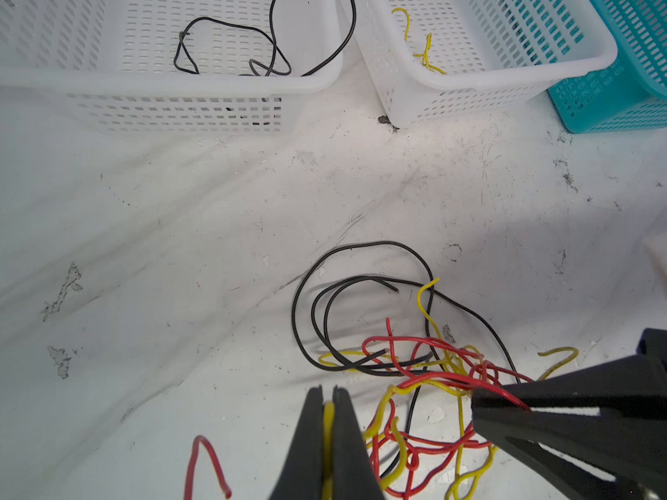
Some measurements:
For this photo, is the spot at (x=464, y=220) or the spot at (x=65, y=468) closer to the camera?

The spot at (x=65, y=468).

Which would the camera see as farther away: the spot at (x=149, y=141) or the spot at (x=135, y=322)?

The spot at (x=149, y=141).

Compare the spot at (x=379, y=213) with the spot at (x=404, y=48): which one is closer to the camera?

The spot at (x=404, y=48).

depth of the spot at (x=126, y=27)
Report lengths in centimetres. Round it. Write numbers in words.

Thirty-two centimetres.

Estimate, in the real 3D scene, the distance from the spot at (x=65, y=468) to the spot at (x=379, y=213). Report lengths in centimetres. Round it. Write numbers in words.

Thirty-three centimetres.

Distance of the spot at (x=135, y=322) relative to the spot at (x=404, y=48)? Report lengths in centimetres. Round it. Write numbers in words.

Thirty-two centimetres.

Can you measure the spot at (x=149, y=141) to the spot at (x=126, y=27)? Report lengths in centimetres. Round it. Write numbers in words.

Fourteen centimetres.

